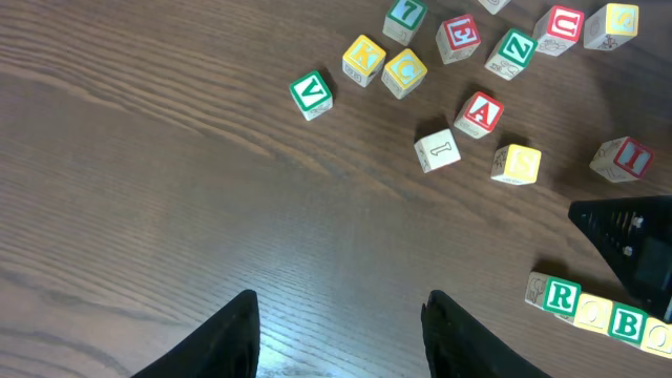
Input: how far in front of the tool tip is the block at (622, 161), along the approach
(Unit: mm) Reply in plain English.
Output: The block at (622, 161) lies ahead of the gripper tips, along the gripper axis, by 217 millimeters.
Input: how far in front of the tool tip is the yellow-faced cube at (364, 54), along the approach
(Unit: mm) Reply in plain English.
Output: The yellow-faced cube at (364, 54) lies ahead of the gripper tips, along the gripper axis, by 268 millimeters.
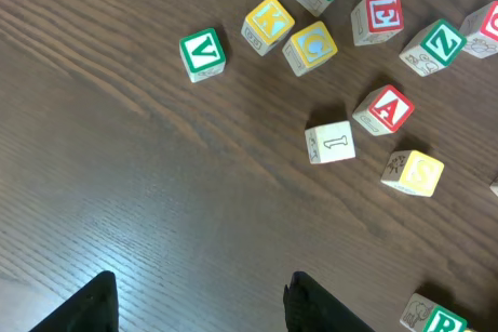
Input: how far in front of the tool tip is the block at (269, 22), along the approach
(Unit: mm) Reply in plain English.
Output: The block at (269, 22) lies ahead of the gripper tips, along the gripper axis, by 236 millimeters.
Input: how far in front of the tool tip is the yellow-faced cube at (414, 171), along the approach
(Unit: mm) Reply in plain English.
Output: The yellow-faced cube at (414, 171) lies ahead of the gripper tips, along the gripper axis, by 183 millimeters.
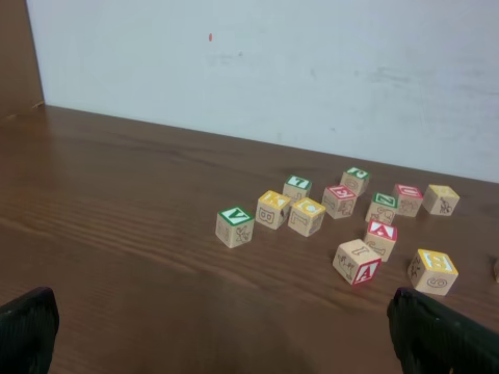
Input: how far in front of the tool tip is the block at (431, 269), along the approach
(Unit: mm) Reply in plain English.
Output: The block at (431, 269) lies ahead of the gripper tips, along the gripper axis, by 180 millimeters.
